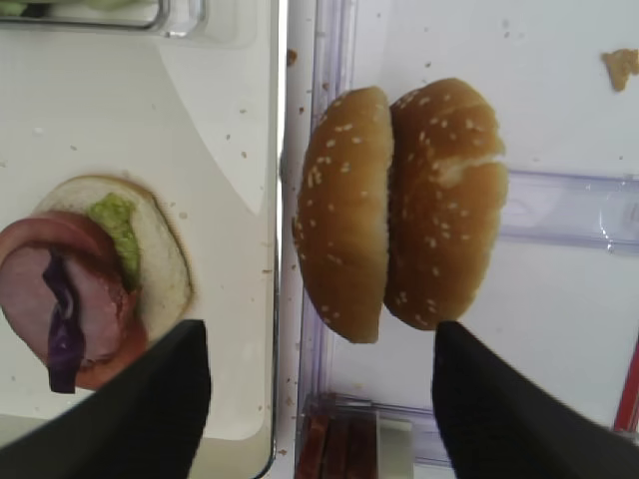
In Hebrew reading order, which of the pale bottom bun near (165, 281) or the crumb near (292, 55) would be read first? the crumb
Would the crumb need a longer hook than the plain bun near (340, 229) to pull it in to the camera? yes
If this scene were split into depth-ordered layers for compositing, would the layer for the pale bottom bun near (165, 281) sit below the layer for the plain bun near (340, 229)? yes
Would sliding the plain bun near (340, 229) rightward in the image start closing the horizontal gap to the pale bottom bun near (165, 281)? no
